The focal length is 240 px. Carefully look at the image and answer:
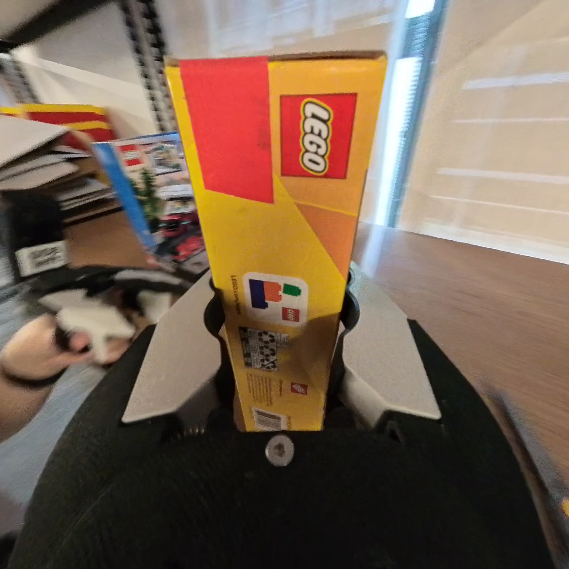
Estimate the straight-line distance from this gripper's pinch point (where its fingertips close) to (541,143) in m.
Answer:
0.517

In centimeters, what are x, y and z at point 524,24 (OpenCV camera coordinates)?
(34.0, -36.7, 33.8)

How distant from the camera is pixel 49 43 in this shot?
1.120m

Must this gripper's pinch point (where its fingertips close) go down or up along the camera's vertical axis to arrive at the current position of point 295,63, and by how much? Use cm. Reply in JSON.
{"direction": "up", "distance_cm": 4.1}

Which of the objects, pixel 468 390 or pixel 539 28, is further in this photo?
pixel 539 28

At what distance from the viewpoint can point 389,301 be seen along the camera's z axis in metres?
0.100

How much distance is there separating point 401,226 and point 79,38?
1452 millimetres

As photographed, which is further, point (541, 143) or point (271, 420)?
point (541, 143)

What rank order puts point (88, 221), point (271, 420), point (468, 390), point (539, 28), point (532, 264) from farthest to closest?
point (88, 221)
point (532, 264)
point (539, 28)
point (271, 420)
point (468, 390)

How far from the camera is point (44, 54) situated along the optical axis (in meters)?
1.208

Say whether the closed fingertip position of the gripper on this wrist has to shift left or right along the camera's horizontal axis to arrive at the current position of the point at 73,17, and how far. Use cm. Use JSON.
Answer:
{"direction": "left", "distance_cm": 77.0}

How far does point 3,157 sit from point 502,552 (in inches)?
44.28

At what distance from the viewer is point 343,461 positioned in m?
0.048

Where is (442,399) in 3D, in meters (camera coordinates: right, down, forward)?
(0.042, 0.031, 0.064)

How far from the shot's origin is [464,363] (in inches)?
11.07

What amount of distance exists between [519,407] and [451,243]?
36.6 centimetres

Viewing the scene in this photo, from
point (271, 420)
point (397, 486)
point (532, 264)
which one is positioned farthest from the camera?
point (532, 264)

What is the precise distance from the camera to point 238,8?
1.805ft

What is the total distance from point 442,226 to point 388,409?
1.912 feet

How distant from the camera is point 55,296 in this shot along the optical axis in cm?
20.7

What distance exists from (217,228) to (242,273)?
0.021 meters

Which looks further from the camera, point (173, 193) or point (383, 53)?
point (173, 193)

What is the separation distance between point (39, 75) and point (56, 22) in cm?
66.9

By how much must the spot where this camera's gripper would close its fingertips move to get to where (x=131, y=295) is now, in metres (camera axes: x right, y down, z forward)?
(-0.167, 0.025, 0.110)

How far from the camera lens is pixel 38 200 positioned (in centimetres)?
21.6

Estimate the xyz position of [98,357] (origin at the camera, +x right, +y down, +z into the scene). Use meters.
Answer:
(-0.164, 0.064, 0.210)

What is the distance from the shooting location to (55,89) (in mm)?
1333
